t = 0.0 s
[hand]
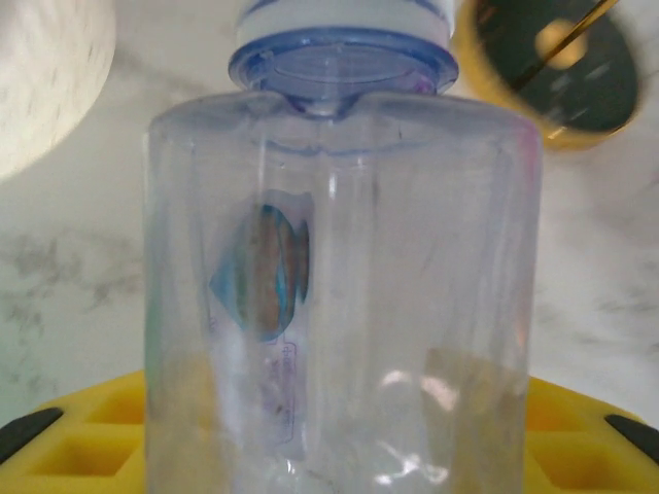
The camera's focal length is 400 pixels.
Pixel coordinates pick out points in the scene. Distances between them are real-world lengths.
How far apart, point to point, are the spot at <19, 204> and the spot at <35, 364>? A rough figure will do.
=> 8 centimetres
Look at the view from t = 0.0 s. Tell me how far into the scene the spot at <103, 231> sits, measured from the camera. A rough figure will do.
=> 21 centimetres
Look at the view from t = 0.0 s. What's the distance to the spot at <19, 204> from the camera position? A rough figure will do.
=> 20 centimetres
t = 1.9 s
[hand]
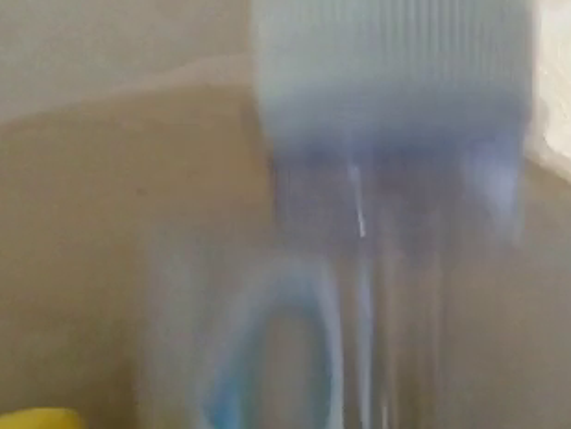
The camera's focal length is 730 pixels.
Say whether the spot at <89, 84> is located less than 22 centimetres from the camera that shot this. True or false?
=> false
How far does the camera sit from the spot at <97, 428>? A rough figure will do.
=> 29 centimetres
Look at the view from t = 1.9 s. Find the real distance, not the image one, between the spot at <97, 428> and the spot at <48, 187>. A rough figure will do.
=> 12 centimetres
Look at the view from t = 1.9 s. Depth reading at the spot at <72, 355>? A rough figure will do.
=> 26 centimetres
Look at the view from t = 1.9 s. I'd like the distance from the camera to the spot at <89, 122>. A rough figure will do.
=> 21 centimetres
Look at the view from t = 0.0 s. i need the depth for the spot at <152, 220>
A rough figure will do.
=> 21 centimetres
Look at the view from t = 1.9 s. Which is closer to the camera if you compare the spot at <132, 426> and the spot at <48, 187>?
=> the spot at <48, 187>
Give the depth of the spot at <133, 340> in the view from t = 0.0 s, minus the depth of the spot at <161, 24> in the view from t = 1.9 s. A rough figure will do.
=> -13 centimetres
